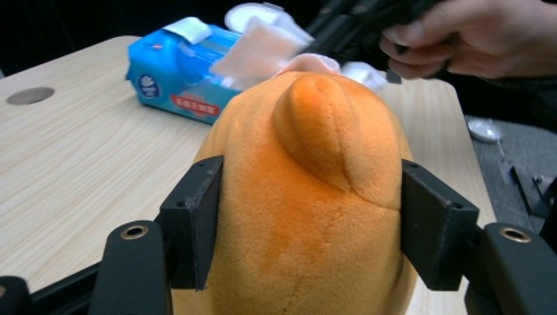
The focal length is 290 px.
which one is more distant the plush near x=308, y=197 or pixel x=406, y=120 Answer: pixel x=406, y=120
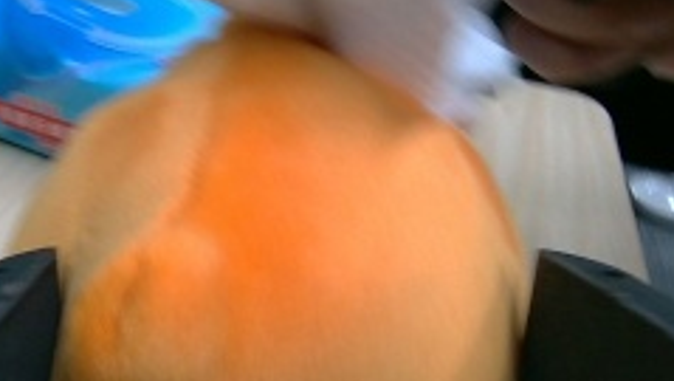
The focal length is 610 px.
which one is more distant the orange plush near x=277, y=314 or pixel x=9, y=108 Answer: pixel x=9, y=108
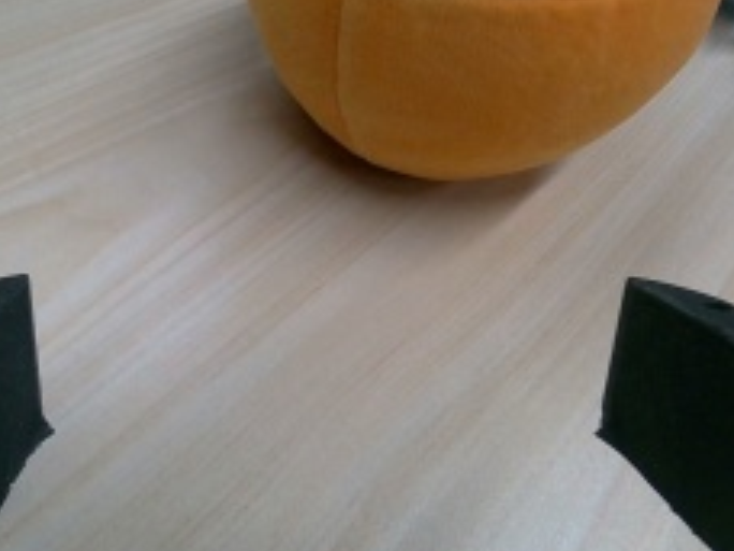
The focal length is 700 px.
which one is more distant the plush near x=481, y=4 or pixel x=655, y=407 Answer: plush near x=481, y=4
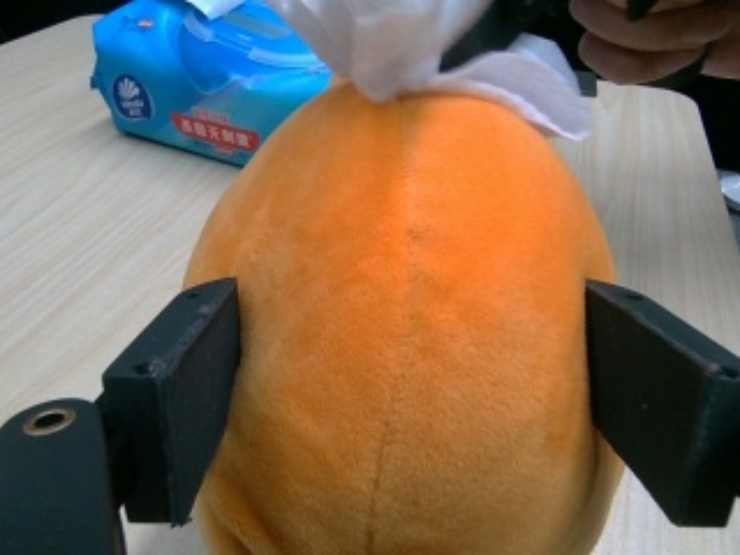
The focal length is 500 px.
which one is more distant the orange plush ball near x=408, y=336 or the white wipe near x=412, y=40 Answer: white wipe
